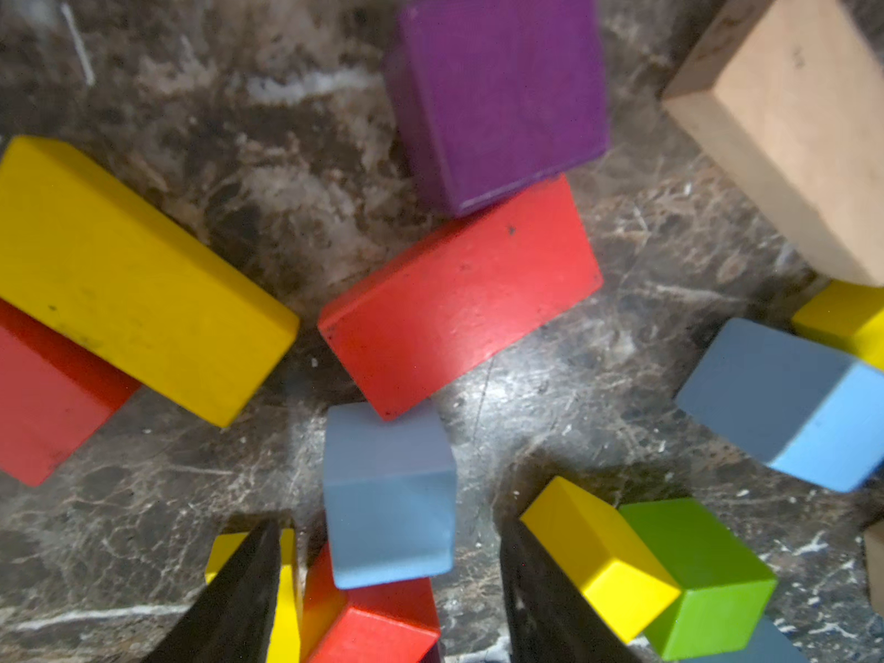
Input: Imagine showing someone this image flipped left-to-right; which object would they see farther right, the light blue block at (388, 461) or the brick at (70, 247)?
Output: The brick
Input: If this photo were rotated 90 degrees clockwise, would the brick at (70, 247) be below or above the light blue block at (388, 461)?
Output: Above
